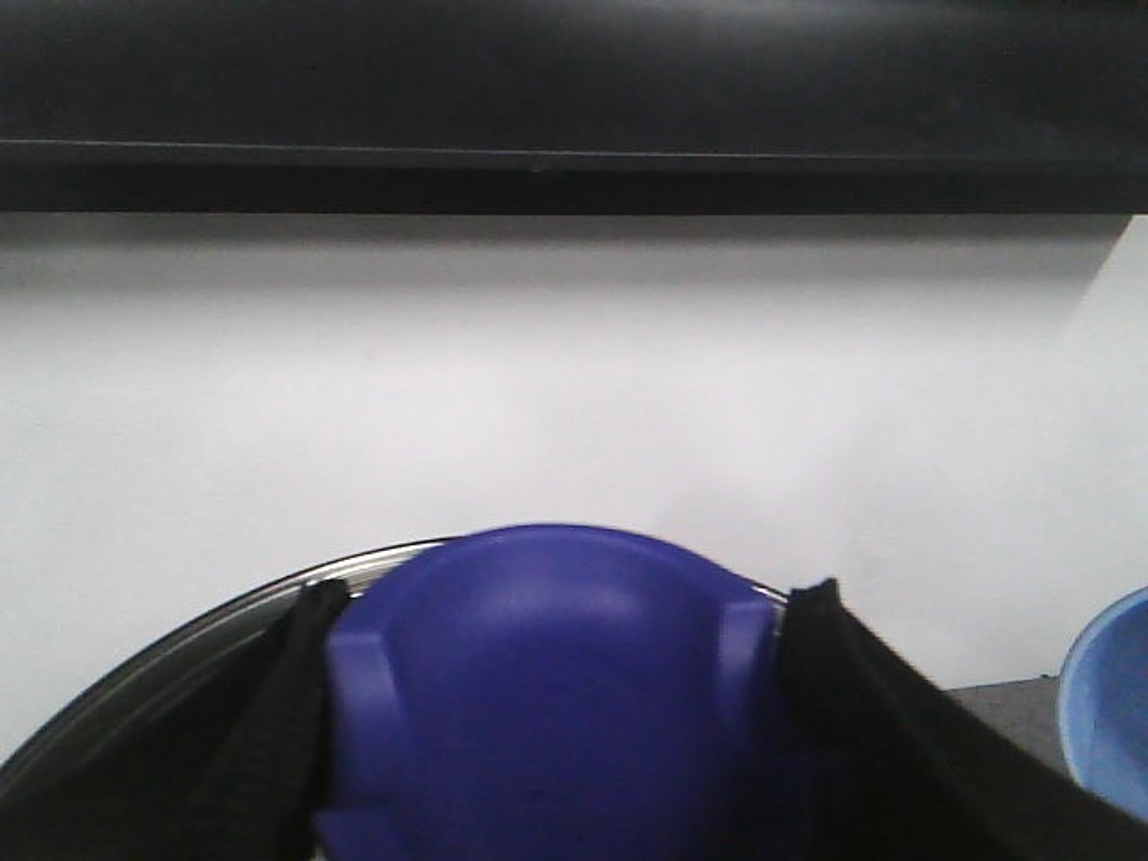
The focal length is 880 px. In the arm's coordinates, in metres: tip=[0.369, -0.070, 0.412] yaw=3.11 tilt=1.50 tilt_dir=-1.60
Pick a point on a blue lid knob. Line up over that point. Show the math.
Blue lid knob: at (555, 720)
Going straight down, the gripper lands at: (572, 646)
Offset right in the image ≈ -0.002 m
Offset up in the image ≈ -0.011 m
Image right, in the arm's axes = (cos(yaw), sin(yaw)) = (cos(3.11), sin(3.11)) = (-1.000, 0.032)
Image up, in the arm's axes = (-sin(yaw), cos(yaw)) = (-0.032, -1.000)
Move = offset right × image right + offset up × image up = -0.002 × (-1.000, 0.032) + (-0.011) × (-0.032, -1.000) = (0.002, 0.011) m
Goal = tip + move = (0.369, -0.070) + (0.002, 0.011) = (0.371, -0.059) m
Distance to move = √(0.002² + 0.011²) = 0.011 m
Lined up already (within 0.02 m)? 0.011 < 0.02, so yes
